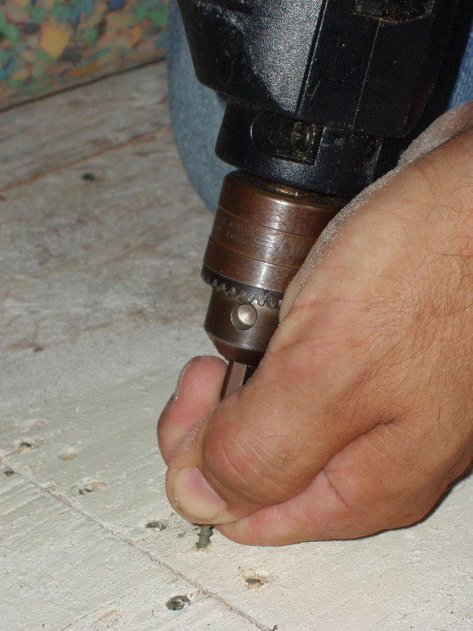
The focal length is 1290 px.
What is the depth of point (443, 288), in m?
0.38
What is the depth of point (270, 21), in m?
0.37
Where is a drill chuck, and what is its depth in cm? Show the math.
Position in the image: (257, 259)
Edges: (228, 359), (279, 185)
Apparent size = sqrt((279 - 228)^2 + (359 - 185)^2) = 181 px
Real size: about 5.6 cm
Depth = focal length * real size / apparent size = 1290 * 5.6 / 181 = 39.9 cm
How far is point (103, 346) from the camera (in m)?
0.54
